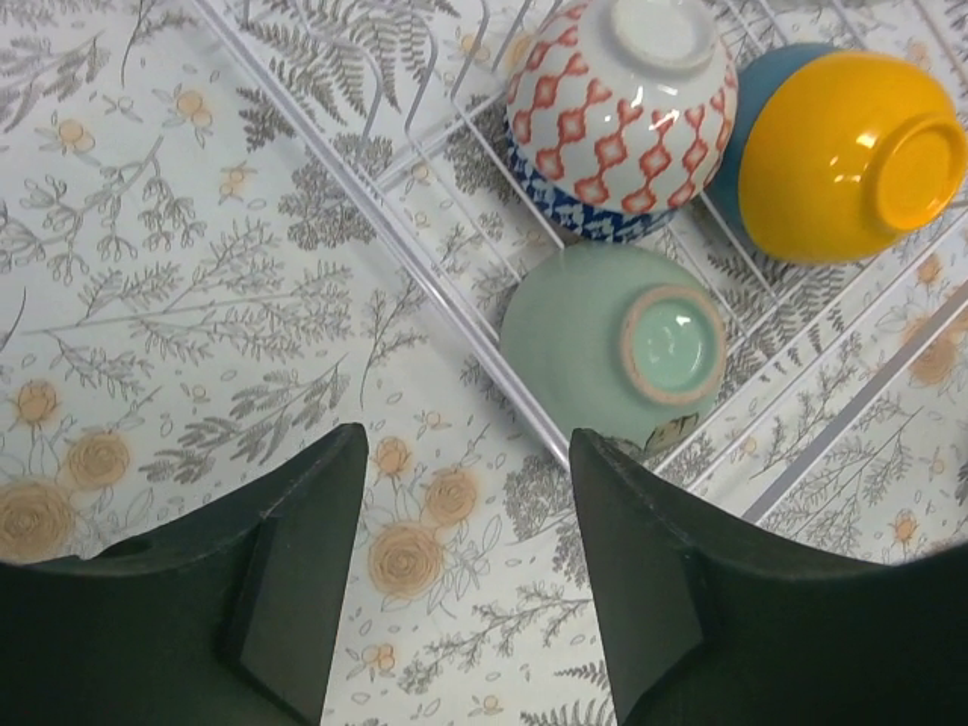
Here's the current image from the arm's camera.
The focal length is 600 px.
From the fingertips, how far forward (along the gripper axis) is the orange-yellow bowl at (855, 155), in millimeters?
Approximately 171 mm.
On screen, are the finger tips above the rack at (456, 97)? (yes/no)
No.
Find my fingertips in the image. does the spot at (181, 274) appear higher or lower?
Higher.
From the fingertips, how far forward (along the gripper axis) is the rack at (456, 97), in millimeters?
Approximately 246 mm.
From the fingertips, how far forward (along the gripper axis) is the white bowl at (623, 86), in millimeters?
Approximately 172 mm.
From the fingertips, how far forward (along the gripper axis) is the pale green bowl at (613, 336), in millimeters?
Approximately 93 mm.
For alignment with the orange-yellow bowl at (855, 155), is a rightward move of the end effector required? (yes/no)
Yes.
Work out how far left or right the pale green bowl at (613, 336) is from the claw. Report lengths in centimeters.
Right 6 cm.
